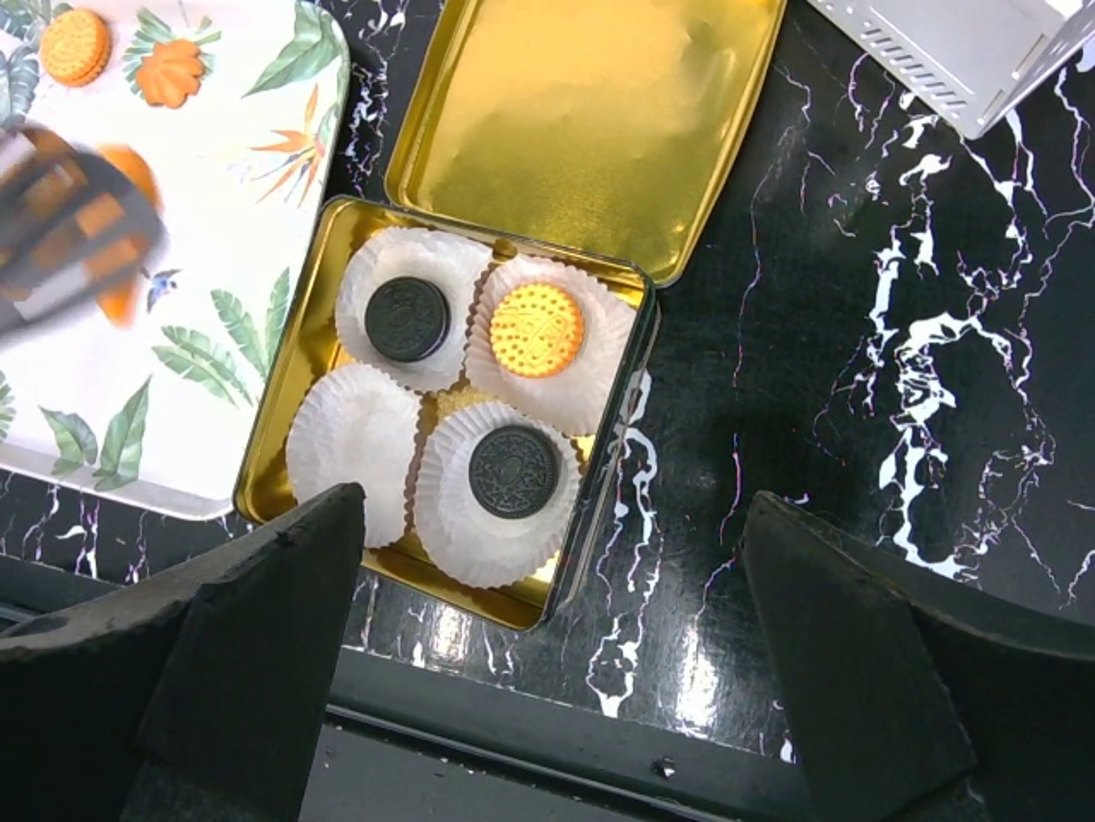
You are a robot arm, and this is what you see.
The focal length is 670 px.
Is the orange cookie under 12 cm across? Yes.
Which direction, right or left, would a robot push the open gold tin @ 327,291 to get it to the orange cookie? Right.
